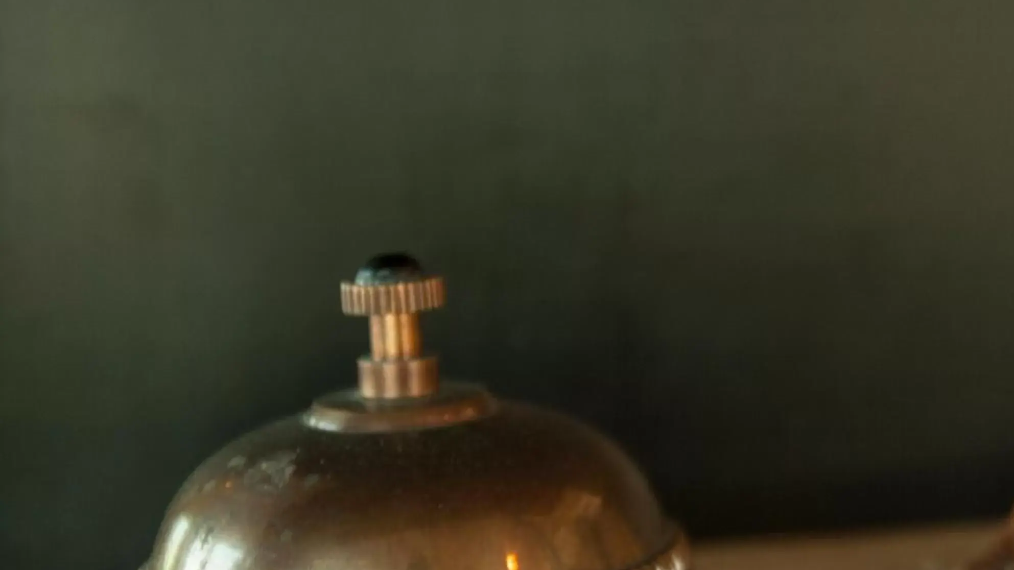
**What's the front-to-back distance from the brass bell dome located at (403, 517) to the spot at (191, 389), relative to the camera?
A: 0.123 metres
B: 0.460 metres
C: 0.238 metres**
A

**What's the front-to-back distance from the spot at (399, 441) to the spot at (214, 251), relative to the camera?
A: 0.105 metres
B: 0.227 metres**
A

**the spot at (77, 565) further than 0.2 metres from cam
A: Yes
B: No**
A

**Distance of the bell plunger knob from the lens?
A: 0.345 metres
B: 0.067 metres
C: 0.116 metres
D: 0.200 metres**
A

**Checking: how far is the bell plunger knob located at (394, 326) from the brass bell dome located at (403, 517)?
A: 0.068 metres
B: 0.018 metres
C: 0.034 metres
D: 0.009 metres**
C

**Between the spot at (214, 251) and the spot at (191, 389), how far is it?
A: 0.014 metres
B: 0.026 metres**
B

